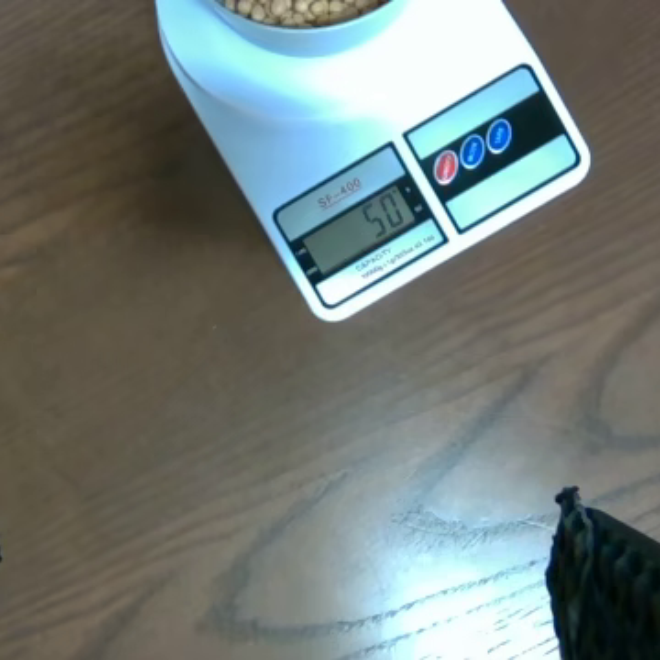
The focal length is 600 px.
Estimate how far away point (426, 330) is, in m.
0.298
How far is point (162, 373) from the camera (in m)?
0.310
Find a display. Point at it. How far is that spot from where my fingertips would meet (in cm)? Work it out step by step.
Where the fingertips would meet: at (269, 542), depth ≈ 9.5 cm
Display: at (378, 219), depth ≈ 28.5 cm
Forward = object depth - fingertip depth = 28.5 - 9.5 = 19.0 cm
Right of the fingertips ≈ 5.0 cm
Down from the fingertips ≈ -8.8 cm
Straight-line distance = √(forward² + right² + down²) = √(19.0² + 5.0² + (-8.8)²) = 21.5 cm
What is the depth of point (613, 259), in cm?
29.0
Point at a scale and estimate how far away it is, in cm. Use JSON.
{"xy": [387, 120], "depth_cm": 28.2}
